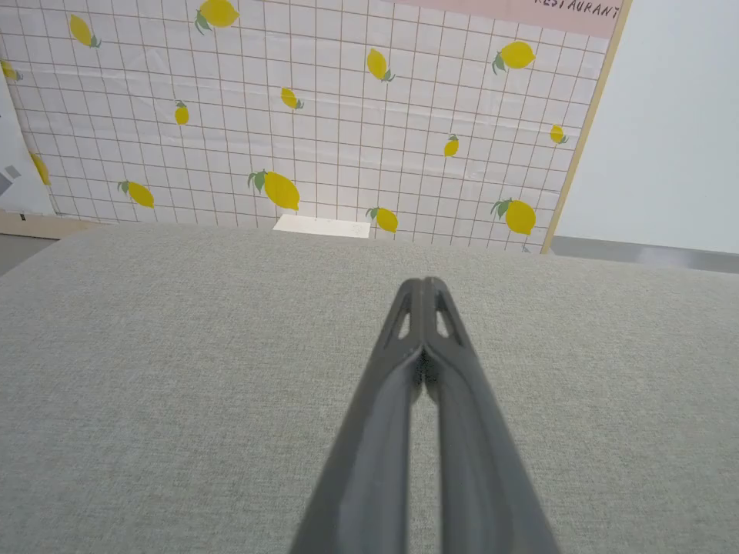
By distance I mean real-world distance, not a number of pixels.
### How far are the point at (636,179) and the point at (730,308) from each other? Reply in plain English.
The distance separating the point at (636,179) and the point at (730,308) is roughly 84.3 cm.

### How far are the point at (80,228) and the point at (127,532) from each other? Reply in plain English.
The distance separating the point at (80,228) and the point at (127,532) is roughly 107.5 cm.

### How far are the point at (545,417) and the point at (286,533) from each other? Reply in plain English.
The distance separating the point at (545,417) and the point at (286,533) is roughly 16.4 cm.

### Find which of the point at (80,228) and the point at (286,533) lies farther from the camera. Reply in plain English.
Measured from the camera, the farther of the point at (80,228) and the point at (286,533) is the point at (80,228).

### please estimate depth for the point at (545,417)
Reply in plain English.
The z-distance from the camera to the point at (545,417) is 23.6 cm.

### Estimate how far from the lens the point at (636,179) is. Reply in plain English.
The scene depth at the point at (636,179) is 102.3 cm.

